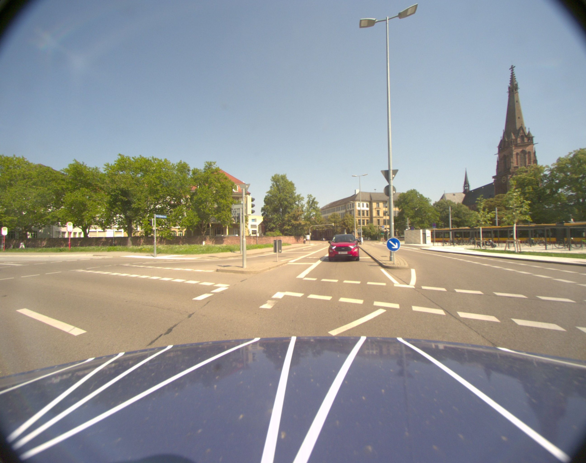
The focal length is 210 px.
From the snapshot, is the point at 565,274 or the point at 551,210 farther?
the point at 551,210

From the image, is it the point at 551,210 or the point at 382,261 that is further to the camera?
the point at 551,210

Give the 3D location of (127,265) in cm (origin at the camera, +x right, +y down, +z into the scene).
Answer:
(-1006, 192, 1243)

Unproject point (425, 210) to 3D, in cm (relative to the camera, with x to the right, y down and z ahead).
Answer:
(5040, -909, 7902)

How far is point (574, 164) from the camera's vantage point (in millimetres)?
47619

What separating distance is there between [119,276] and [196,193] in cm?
4347

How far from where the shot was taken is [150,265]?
1231 cm

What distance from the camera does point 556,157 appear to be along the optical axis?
47.5 meters

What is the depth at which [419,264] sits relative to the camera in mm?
10084

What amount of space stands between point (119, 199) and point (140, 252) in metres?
9.26

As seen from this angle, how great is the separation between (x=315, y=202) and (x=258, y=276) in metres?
58.9

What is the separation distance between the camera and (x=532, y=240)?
88.7 ft

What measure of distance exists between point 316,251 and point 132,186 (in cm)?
2663

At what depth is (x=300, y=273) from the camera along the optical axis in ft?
28.0

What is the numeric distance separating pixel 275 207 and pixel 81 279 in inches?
2340

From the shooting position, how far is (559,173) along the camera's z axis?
53740 mm

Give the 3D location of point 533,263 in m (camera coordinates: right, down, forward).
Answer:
(12.70, 1.54, 10.90)

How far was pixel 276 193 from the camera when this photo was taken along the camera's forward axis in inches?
2515

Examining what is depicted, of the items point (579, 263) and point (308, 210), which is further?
point (308, 210)

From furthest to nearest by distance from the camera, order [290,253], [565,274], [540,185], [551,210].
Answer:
[540,185] > [551,210] > [290,253] > [565,274]

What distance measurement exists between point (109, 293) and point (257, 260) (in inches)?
368

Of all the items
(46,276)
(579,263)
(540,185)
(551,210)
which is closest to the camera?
(46,276)

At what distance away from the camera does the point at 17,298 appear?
5962 millimetres
